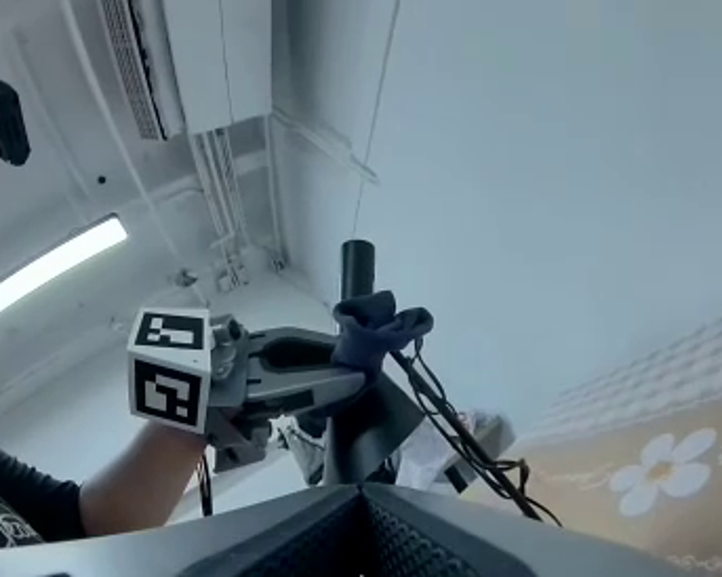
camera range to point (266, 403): 9.7 inches
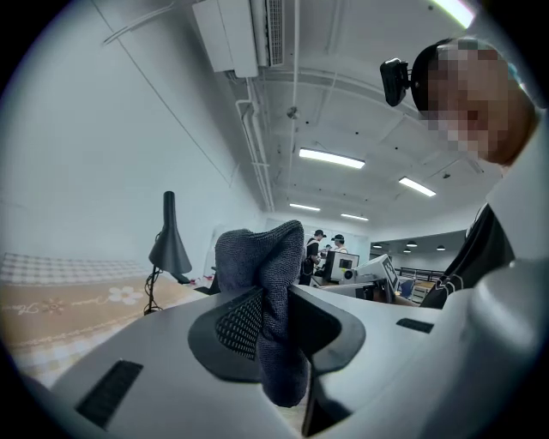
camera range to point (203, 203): 71.4 inches
